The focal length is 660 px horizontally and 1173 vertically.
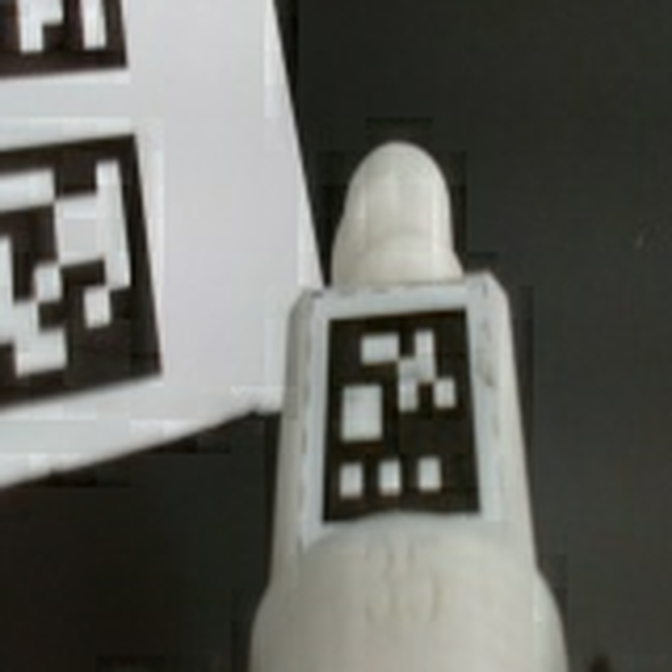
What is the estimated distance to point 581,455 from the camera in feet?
0.70

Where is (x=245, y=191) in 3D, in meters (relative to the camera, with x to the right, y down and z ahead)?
(-0.028, -0.026, 0.212)

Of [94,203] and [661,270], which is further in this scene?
[661,270]

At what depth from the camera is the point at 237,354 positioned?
0.20 meters

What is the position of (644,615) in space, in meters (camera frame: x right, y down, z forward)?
(0.096, 0.049, 0.201)

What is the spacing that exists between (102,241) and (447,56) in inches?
5.08

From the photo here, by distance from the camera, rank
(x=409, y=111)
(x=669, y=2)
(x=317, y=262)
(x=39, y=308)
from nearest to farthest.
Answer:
(x=39, y=308), (x=317, y=262), (x=409, y=111), (x=669, y=2)

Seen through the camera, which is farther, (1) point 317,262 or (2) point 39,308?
(1) point 317,262

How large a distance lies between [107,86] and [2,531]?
84mm

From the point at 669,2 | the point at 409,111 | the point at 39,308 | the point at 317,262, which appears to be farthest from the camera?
the point at 669,2

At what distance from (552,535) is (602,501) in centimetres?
2.1

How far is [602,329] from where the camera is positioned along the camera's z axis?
0.23 meters

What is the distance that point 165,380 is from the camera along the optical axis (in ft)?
0.62

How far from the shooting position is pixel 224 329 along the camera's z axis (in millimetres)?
196

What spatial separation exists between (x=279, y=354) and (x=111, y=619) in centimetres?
6.2

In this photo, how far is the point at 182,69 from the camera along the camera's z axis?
0.721 ft

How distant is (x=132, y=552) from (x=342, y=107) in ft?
0.36

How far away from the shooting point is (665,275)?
24.4cm

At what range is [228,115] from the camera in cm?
21.9

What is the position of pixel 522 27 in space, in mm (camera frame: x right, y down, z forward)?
(75, -69, 265)

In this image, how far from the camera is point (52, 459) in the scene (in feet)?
0.57

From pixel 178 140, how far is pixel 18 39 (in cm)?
4.9

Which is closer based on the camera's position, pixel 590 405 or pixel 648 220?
pixel 590 405
